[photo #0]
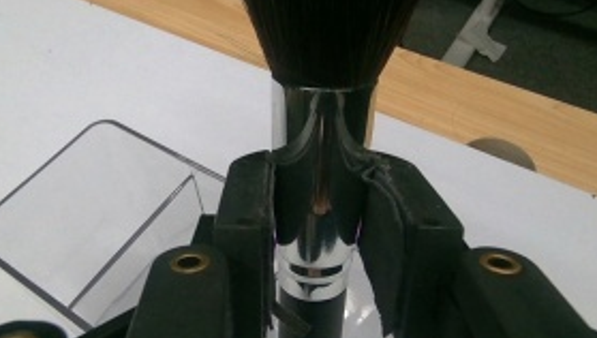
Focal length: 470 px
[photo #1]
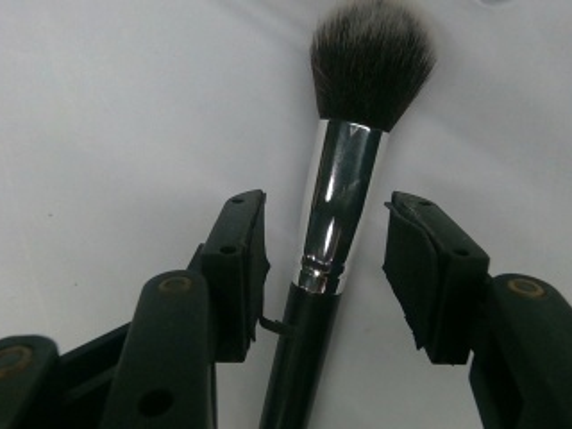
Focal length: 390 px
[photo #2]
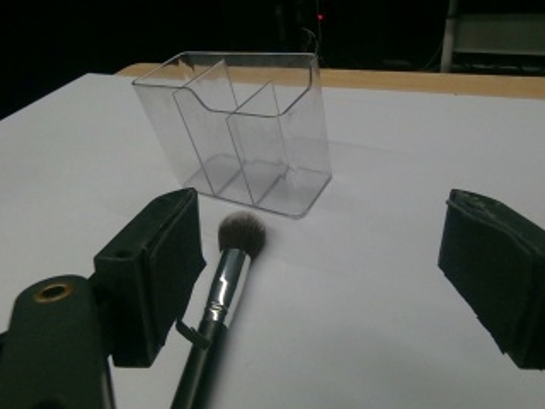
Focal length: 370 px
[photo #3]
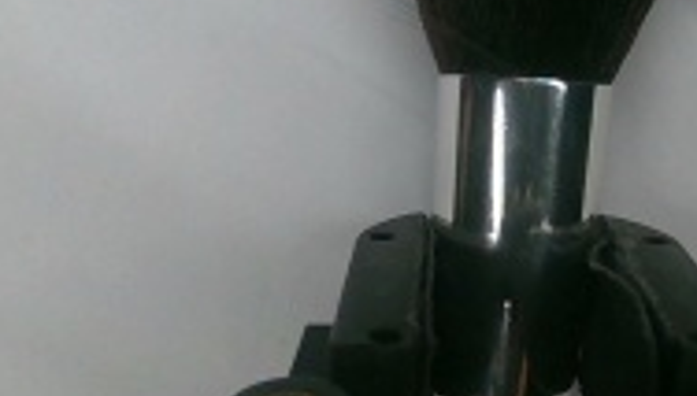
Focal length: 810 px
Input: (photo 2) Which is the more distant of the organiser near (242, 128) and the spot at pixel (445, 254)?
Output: The organiser near (242, 128).
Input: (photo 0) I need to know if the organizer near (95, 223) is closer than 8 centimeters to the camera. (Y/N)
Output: N.
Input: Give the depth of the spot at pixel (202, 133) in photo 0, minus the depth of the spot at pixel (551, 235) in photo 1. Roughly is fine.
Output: 18 centimeters.
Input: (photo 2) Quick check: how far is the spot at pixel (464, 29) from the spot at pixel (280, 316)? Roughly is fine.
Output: Roughly 157 centimeters.
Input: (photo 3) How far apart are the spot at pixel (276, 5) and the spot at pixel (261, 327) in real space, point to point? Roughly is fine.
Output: Roughly 5 centimeters.
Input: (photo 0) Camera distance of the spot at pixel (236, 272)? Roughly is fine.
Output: Roughly 8 centimeters.
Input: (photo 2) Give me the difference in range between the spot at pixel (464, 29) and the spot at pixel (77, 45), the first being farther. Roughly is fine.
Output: Roughly 38 centimeters.
